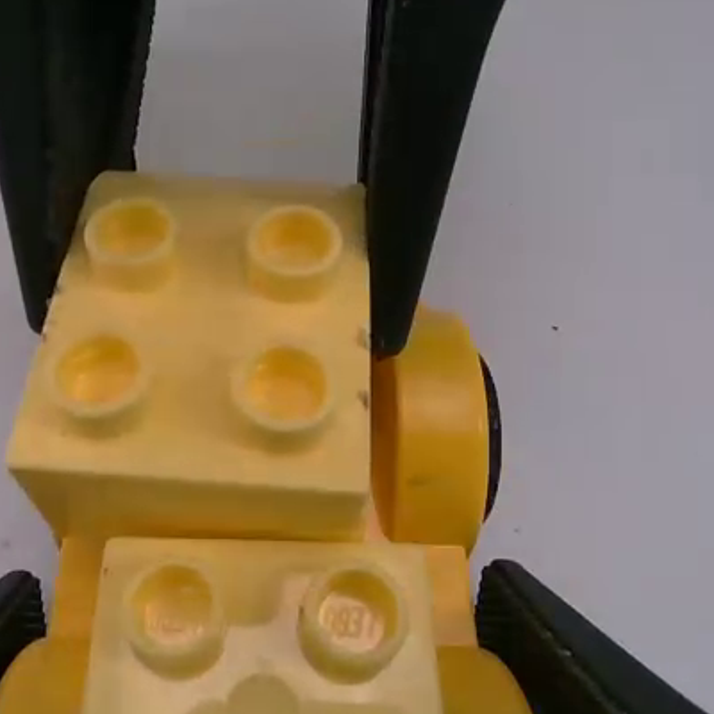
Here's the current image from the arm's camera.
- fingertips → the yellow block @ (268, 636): 0.032 meters.
